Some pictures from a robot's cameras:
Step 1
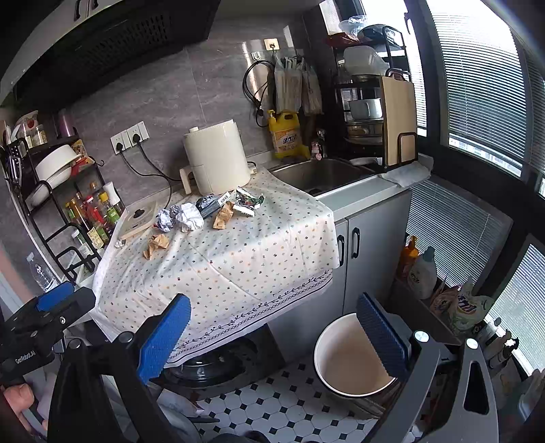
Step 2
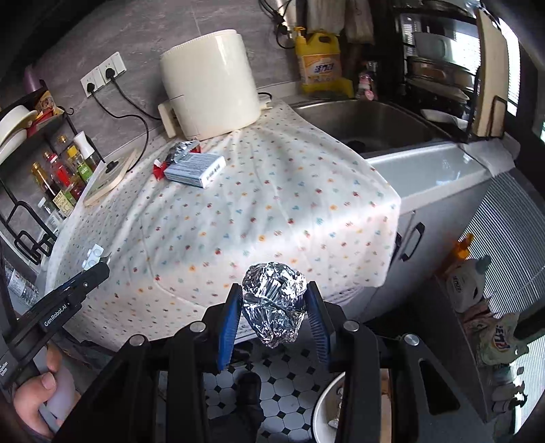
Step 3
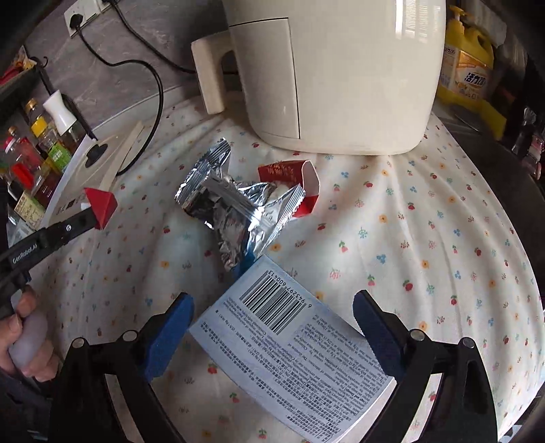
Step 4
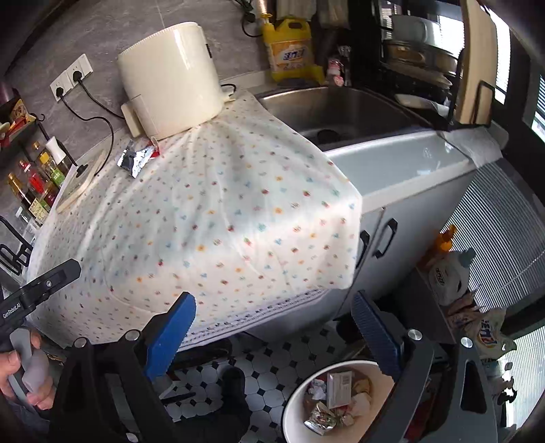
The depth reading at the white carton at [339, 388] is 40.6 centimeters.
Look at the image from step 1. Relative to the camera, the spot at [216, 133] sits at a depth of 62.6 centimeters.
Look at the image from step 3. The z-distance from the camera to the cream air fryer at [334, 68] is 11.0 centimeters.
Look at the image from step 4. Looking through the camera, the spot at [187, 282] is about 21.9 centimeters away.
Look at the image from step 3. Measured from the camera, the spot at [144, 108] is 31.0 centimeters away.
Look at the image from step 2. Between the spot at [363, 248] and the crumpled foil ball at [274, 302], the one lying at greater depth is the spot at [363, 248].
